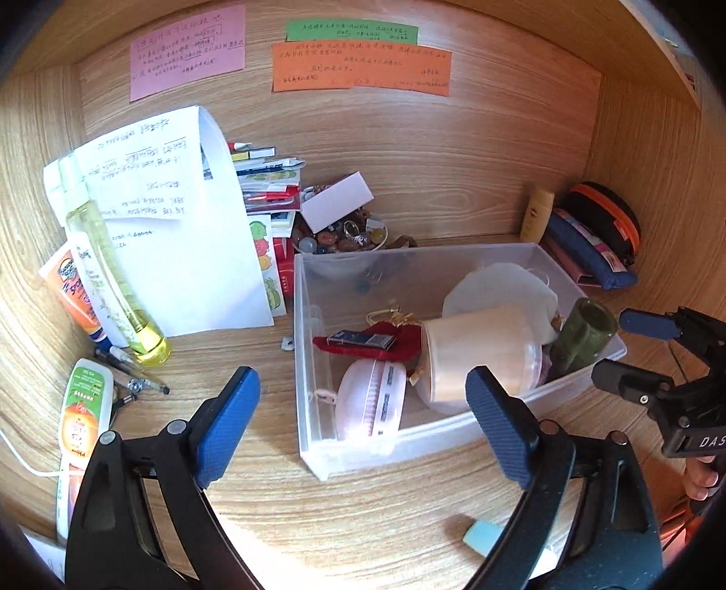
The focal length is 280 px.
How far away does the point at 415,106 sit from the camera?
277 millimetres

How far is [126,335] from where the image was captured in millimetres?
187

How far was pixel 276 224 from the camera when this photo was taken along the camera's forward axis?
0.231 metres

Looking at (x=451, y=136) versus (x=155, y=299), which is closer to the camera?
(x=155, y=299)

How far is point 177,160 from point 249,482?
0.703 feet

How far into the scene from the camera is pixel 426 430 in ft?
0.403

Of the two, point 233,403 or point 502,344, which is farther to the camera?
point 502,344

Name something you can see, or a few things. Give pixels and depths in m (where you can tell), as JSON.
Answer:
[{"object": "green jar", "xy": [583, 336], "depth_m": 0.149}, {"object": "clear bin", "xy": [453, 442]}]

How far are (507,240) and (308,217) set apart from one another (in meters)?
0.325

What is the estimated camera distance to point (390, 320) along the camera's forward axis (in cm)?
26.1

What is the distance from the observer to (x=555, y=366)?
0.177m

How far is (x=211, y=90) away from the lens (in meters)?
0.210

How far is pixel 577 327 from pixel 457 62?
0.321m

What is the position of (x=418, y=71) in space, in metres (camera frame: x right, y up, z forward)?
(0.064, 0.260, 0.245)

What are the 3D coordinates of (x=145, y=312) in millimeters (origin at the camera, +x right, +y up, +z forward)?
(-208, -18, 207)

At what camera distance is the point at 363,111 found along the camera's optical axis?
0.272 m

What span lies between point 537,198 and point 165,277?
19.23 inches

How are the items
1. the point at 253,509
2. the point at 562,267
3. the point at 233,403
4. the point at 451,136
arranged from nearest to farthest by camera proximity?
1. the point at 233,403
2. the point at 253,509
3. the point at 451,136
4. the point at 562,267
